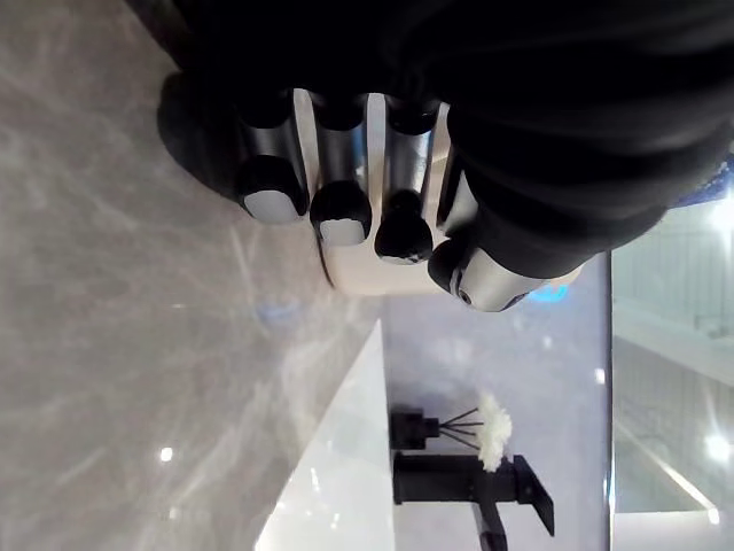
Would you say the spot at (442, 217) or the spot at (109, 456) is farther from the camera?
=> the spot at (442, 217)
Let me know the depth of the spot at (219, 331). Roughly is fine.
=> about 0.07 m
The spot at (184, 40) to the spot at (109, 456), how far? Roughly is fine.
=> about 0.07 m
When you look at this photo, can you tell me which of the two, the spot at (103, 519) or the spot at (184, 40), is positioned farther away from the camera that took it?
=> the spot at (184, 40)
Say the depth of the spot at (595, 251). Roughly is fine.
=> about 0.06 m
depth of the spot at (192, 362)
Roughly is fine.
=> about 0.06 m
